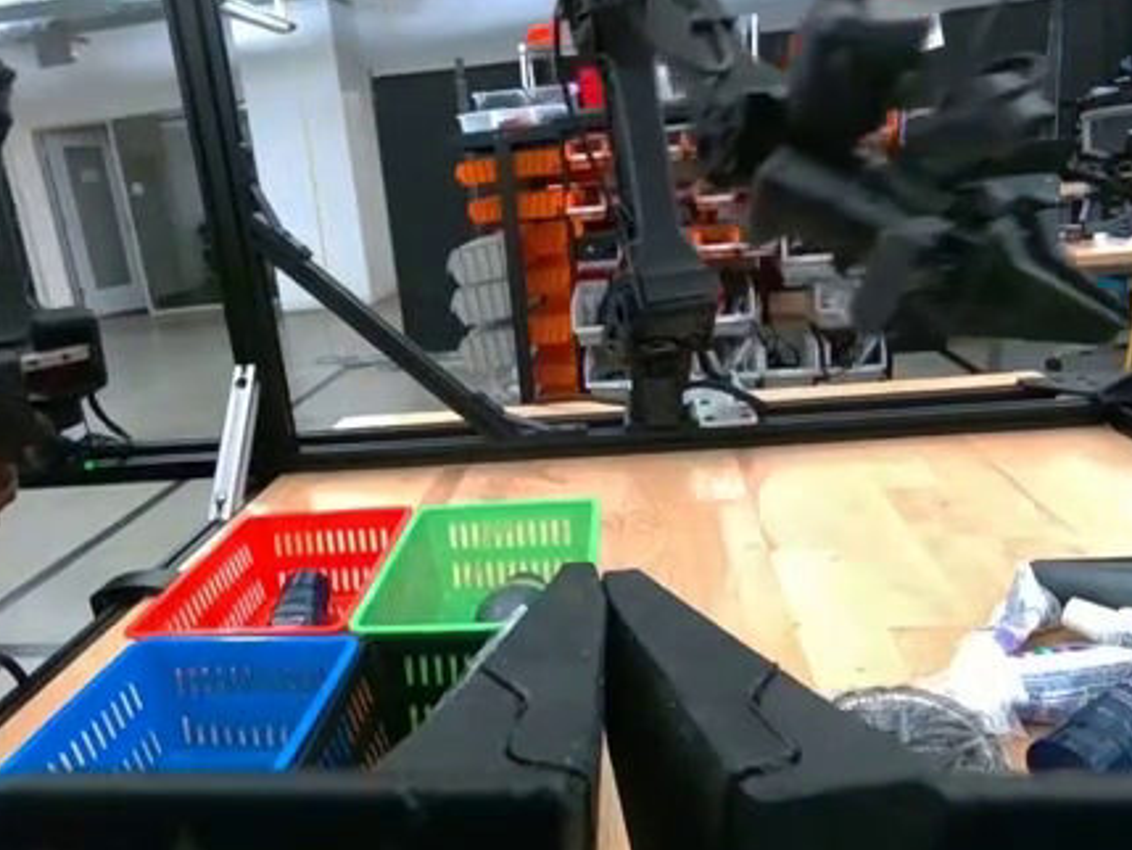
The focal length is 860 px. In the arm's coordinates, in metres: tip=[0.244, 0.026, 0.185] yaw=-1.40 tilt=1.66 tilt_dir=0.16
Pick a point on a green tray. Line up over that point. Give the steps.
Green tray: at (468, 547)
Going straight down, the gripper lands: below the image
Error right in the image ≈ -0.054 m
Error up in the image ≈ 0.389 m
Image right, in the arm's axes = (cos(yaw), sin(yaw)) = (cos(-1.40), sin(-1.40)) = (0.170, -0.985)
Image up, in the arm's axes = (-sin(yaw), cos(yaw)) = (0.985, 0.170)
Move = error right * image right + error up * image up = -0.054 * (0.170, -0.985) + 0.389 * (0.985, 0.170) = (0.374, 0.119) m
Goal = tip + move = (0.244, 0.026) + (0.374, 0.119) = (0.618, 0.145) m
Distance to move = sqrt(0.374^2 + 0.119^2) = 0.392 m
Lined up to begin with (within 0.02 m)? 0.392 >= 0.02, so no
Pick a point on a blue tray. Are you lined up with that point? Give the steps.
Blue tray: at (204, 706)
Going straight down, the gripper lands: below the image
Error right in the image ≈ -0.175 m
Error up in the image ≈ 0.255 m
Image right, in the arm's axes = (cos(yaw), sin(yaw)) = (cos(-1.40), sin(-1.40)) = (0.170, -0.985)
Image up, in the arm's axes = (-sin(yaw), cos(yaw)) = (0.985, 0.170)
Move = error right * image right + error up * image up = -0.175 * (0.170, -0.985) + 0.255 * (0.985, 0.170) = (0.221, 0.216) m
Goal = tip + move = (0.244, 0.026) + (0.221, 0.216) = (0.465, 0.242) m
Distance to move = sqrt(0.221^2 + 0.216^2) = 0.309 m
Lined up (within 0.02 m)? 0.309 >= 0.02, so no
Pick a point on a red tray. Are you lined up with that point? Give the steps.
Red tray: at (222, 600)
Going straight down, the gripper lands: below the image
Error right in the image ≈ -0.199 m
Error up in the image ≈ 0.359 m
Image right, in the arm's axes = (cos(yaw), sin(yaw)) = (cos(-1.40), sin(-1.40)) = (0.170, -0.985)
Image up, in the arm's axes = (-sin(yaw), cos(yaw)) = (0.985, 0.170)
Move = error right * image right + error up * image up = -0.199 * (0.170, -0.985) + 0.359 * (0.985, 0.170) = (0.320, 0.257) m
Goal = tip + move = (0.244, 0.026) + (0.320, 0.257) = (0.564, 0.283) m
Distance to move = sqrt(0.320^2 + 0.257^2) = 0.410 m
Lined up (within 0.02 m)? 0.410 >= 0.02, so no
